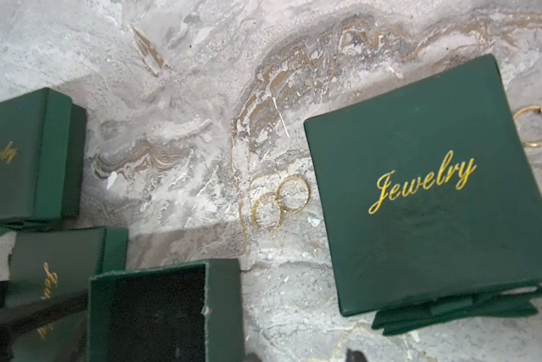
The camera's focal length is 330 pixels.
The camera sees the lettered box at a depth of 138 mm.
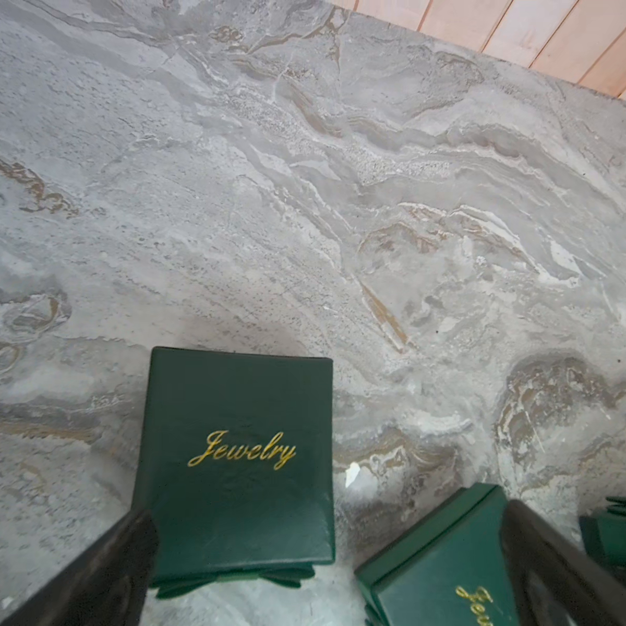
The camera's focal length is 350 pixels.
The camera sees the flat lift-off lid box at <431, 558> at a depth of 160 mm.
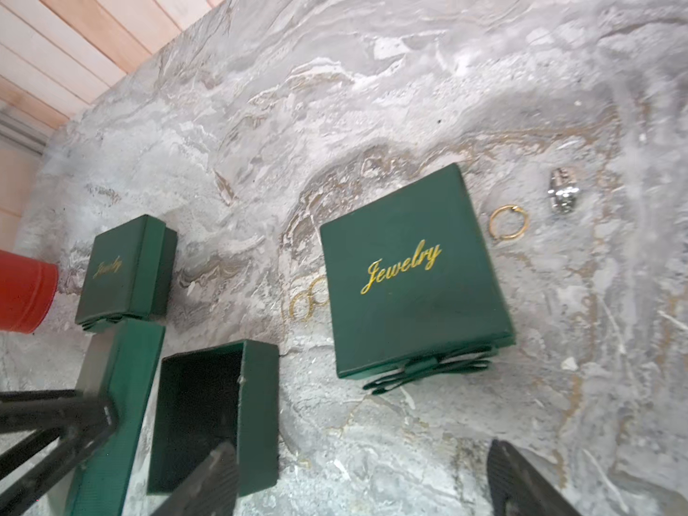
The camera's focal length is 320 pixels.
The camera sees the tabletop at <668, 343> at a depth of 136 mm.
